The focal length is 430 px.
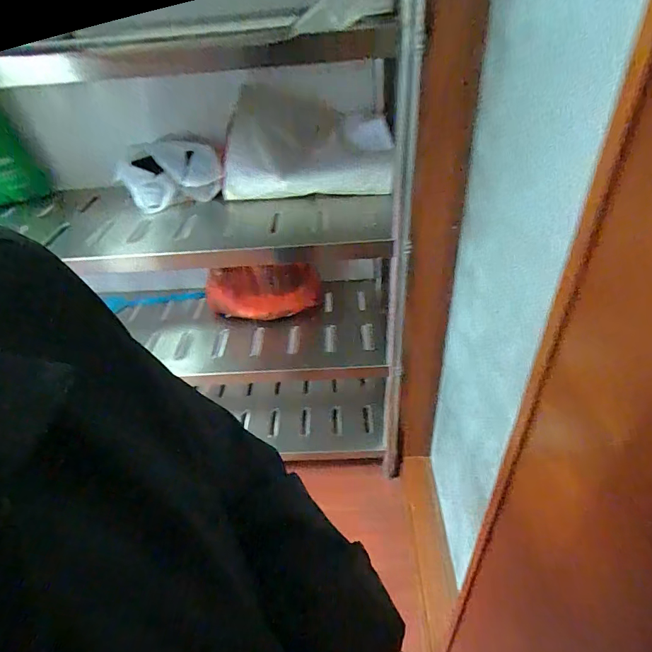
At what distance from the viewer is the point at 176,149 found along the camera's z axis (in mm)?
893

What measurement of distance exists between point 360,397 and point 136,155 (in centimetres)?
103.6

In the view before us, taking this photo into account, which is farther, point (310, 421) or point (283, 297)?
point (310, 421)

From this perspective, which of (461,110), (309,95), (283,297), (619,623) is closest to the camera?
(461,110)

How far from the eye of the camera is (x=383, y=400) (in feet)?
4.913

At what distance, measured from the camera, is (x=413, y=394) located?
1.421 meters

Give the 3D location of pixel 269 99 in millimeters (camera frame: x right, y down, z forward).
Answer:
(-109, -438, 824)

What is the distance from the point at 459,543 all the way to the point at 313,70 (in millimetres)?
1062

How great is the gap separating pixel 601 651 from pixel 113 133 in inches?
55.92

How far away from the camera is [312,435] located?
154.8 cm

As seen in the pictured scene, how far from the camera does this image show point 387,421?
148.4 cm

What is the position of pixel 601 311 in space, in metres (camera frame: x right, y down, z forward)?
(0.427, -0.022, 0.661)

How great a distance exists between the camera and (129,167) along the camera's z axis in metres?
0.916

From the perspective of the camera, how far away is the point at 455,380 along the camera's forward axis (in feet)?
3.428

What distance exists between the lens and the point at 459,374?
1037 mm

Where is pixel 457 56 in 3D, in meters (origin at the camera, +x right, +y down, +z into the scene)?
(0.115, -0.236, 0.373)

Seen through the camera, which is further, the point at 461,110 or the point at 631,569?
the point at 631,569

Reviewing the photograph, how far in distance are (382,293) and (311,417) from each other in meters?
0.571

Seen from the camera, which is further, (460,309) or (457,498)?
(457,498)

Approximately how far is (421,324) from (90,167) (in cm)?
94.1

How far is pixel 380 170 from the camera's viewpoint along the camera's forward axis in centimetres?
92.7

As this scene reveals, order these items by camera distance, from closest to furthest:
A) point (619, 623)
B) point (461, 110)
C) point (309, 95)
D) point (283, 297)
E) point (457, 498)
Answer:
point (461, 110)
point (309, 95)
point (619, 623)
point (457, 498)
point (283, 297)

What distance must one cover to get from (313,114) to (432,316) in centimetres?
67.0
